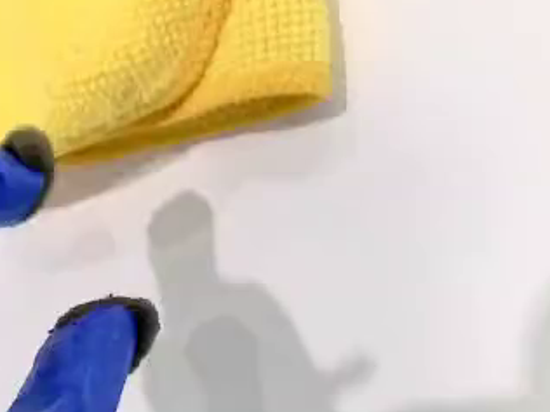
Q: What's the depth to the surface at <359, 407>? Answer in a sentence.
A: The estimated depth of the surface at <359, 407> from the camera is 16.9 cm.
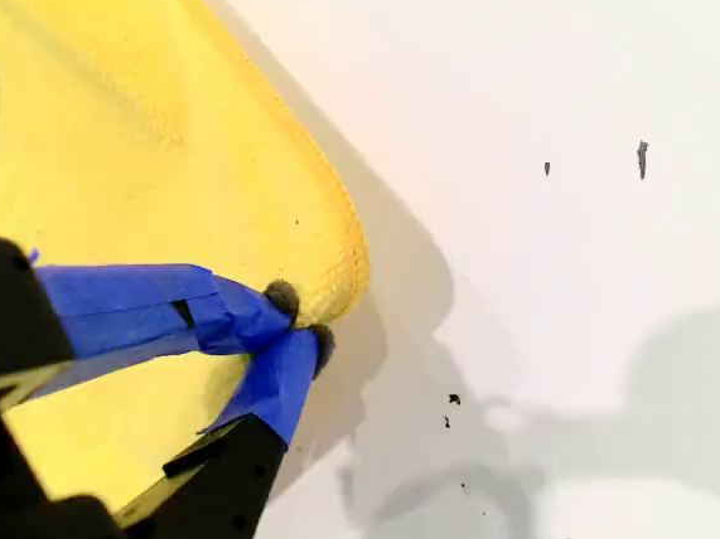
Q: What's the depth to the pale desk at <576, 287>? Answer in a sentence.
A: The estimated depth of the pale desk at <576, 287> from the camera is 15.3 cm.
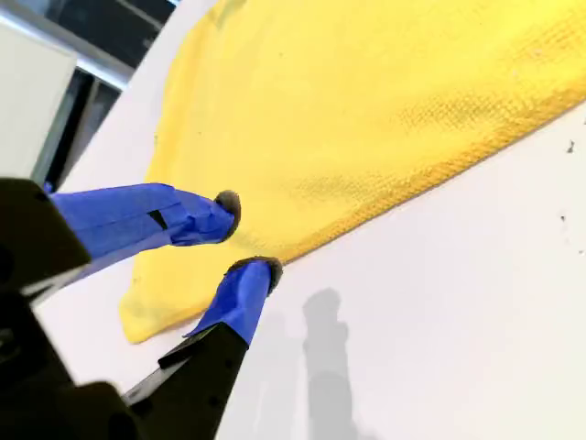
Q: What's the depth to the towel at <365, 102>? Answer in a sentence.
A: The estimated depth of the towel at <365, 102> from the camera is 15.6 cm.
